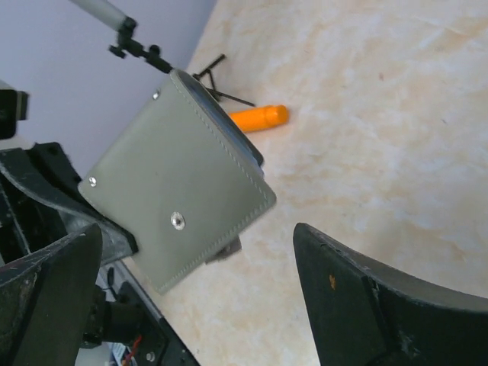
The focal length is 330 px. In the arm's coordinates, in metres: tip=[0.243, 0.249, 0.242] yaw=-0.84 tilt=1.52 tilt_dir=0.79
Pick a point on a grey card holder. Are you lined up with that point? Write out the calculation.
Grey card holder: pixel (174, 183)
Spot straight below the gripper: (224, 241)
Offset right in the picture ≈ -0.012 m
Offset up in the picture ≈ 0.029 m
Picture right, in the arm's axes = (cos(yaw), sin(yaw)) = (cos(-0.84), sin(-0.84)) = (0.667, -0.745)
Picture up, in the arm's axes = (-sin(yaw), cos(yaw)) = (0.745, 0.667)
Move = offset right × picture right + offset up × picture up = -0.012 × (0.667, -0.745) + 0.029 × (0.745, 0.667) = (0.014, 0.028) m
Goal = tip + move = (0.243, 0.249) + (0.014, 0.028) = (0.257, 0.277) m
Distance to move = √(0.014² + 0.028²) = 0.031 m
Lined up (within 0.02 m)? 0.031 ≥ 0.02, so no
